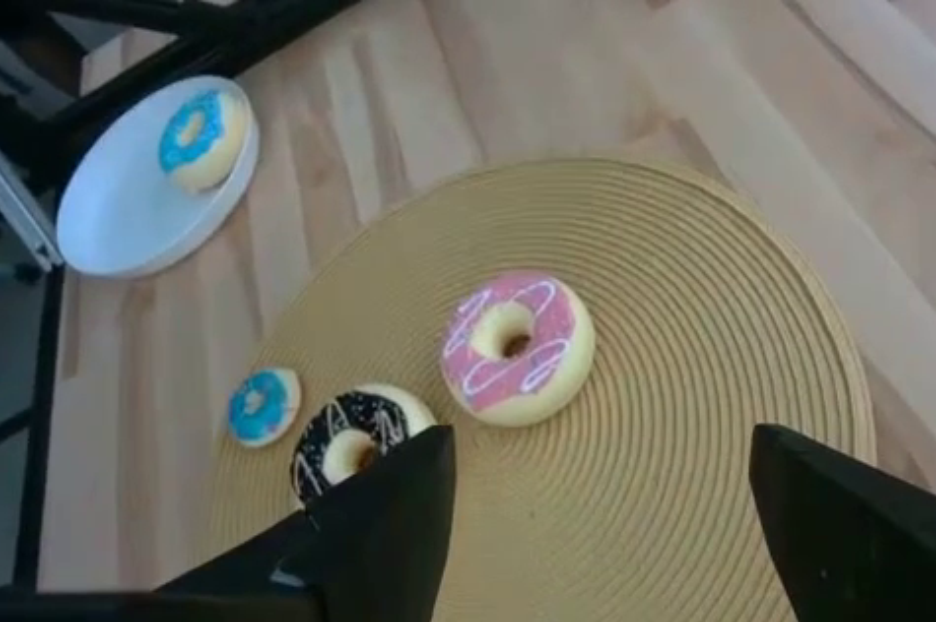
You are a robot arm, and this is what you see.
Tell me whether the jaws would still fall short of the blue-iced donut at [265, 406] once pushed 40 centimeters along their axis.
no
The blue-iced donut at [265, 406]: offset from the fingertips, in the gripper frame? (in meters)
It's 0.18 meters left, 0.11 meters down and 0.25 meters forward.
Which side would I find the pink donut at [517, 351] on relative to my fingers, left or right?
Looks like left.
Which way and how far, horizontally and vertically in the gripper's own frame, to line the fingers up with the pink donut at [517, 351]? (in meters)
To center the pink donut at [517, 351] on the tool axis, the gripper moves 0.03 meters left and 0.07 meters down.
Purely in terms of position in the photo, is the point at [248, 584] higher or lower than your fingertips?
In the photo, the point at [248, 584] appears lower than the fingertips.
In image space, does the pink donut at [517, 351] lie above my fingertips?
Yes.
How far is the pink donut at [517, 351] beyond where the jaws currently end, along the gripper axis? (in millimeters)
The pink donut at [517, 351]: 224 millimeters.
